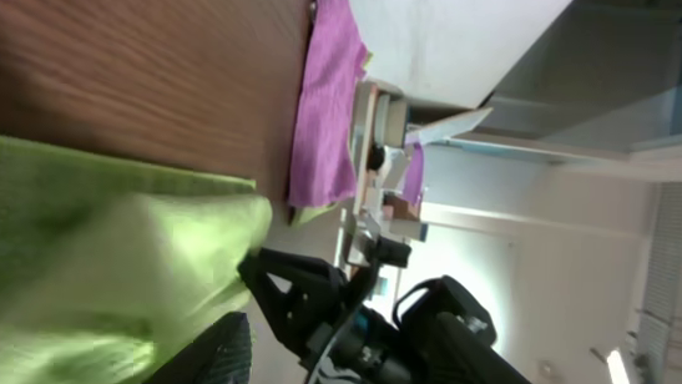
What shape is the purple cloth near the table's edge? It looks like a long, narrow strip, roughly rectangular.
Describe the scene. A black gripper is at the edge of a brown wooden surface, next to a yellow-green cloth that is partly lifted and blurred. A purple cloth lies further along the surface, and behind it are cluttered shelves. The room beyond has pale walls and a bright light near the lower right corner.
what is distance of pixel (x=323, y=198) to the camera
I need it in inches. Around 24.1 inches.
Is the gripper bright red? No, the gripper is black.
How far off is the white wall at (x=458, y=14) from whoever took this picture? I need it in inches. About 29.5 inches from the camera.
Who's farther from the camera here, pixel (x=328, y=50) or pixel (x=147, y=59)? Pixel (x=328, y=50) is further.
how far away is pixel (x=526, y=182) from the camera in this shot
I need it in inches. Pixel (x=526, y=182) sits about 132.4 inches away.
